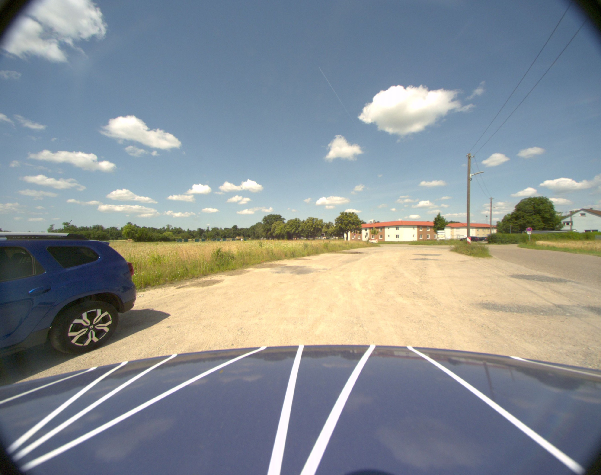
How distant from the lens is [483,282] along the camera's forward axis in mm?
7263

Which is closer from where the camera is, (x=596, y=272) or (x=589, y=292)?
(x=589, y=292)

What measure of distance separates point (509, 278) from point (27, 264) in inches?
483

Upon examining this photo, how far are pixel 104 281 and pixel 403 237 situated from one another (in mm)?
76146

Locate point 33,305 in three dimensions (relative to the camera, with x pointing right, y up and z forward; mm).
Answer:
(-3162, -773, 2485)

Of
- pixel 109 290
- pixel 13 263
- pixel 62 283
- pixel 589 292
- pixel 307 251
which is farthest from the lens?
pixel 307 251

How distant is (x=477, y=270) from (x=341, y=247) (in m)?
17.4

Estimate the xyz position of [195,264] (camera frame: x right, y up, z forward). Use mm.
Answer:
(-4801, -1088, 9499)

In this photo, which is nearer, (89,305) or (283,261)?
(89,305)

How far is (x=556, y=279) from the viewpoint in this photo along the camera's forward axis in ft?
24.4

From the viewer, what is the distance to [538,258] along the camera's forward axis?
12.6m

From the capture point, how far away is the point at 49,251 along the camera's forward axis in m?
2.84

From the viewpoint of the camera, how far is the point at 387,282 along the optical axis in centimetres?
770

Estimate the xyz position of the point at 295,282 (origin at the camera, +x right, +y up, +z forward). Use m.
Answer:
(-0.25, -1.62, 7.99)

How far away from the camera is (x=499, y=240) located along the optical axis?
4059 centimetres

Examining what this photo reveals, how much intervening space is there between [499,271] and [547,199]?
102 m

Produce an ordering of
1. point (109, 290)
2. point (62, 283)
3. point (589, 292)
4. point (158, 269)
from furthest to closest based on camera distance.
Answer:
1. point (158, 269)
2. point (589, 292)
3. point (109, 290)
4. point (62, 283)

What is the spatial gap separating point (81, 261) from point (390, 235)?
7958cm

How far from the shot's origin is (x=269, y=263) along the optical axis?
544 inches

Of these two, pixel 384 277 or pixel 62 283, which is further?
pixel 384 277

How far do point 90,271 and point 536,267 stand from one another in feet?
51.0

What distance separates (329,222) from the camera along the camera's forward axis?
76040 millimetres

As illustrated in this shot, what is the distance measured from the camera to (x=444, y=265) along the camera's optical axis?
1160 centimetres
